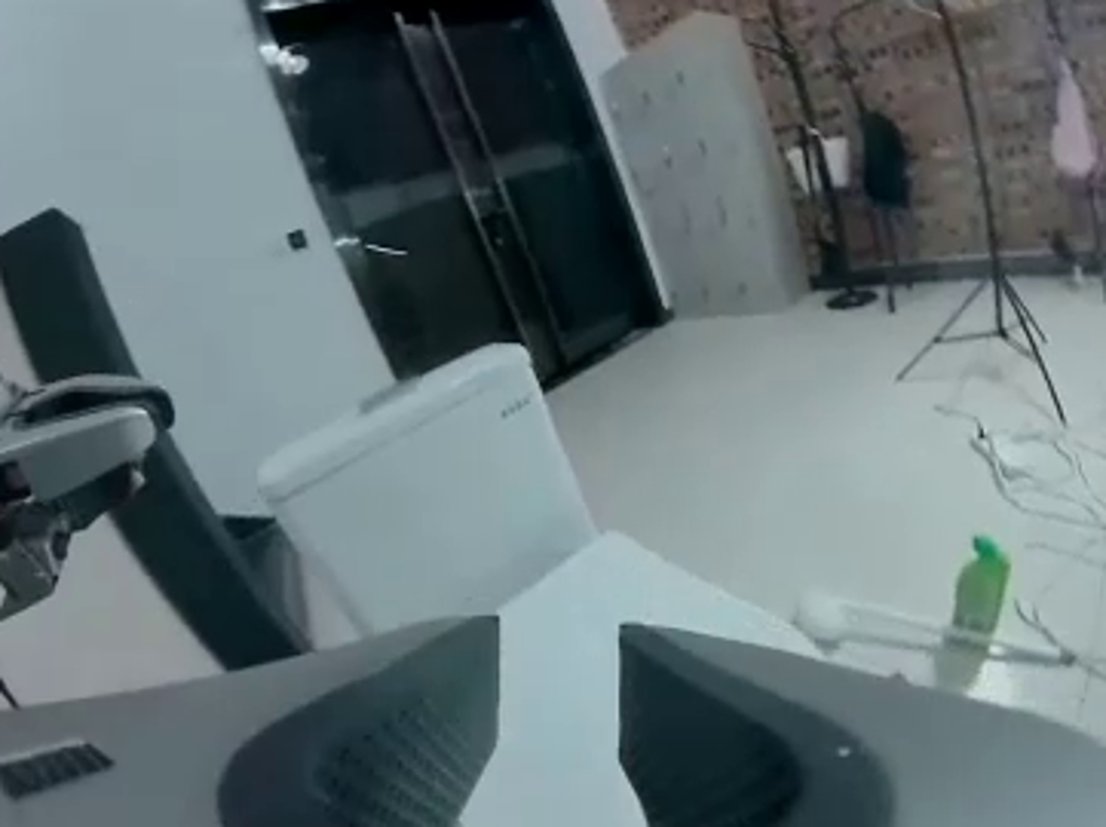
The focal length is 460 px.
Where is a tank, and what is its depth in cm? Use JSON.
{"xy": [421, 473], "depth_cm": 52.7}
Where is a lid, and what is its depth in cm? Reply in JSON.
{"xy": [562, 800], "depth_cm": 32.9}
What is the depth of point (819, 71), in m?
2.080
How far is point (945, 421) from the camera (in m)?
1.136
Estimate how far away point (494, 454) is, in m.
0.576
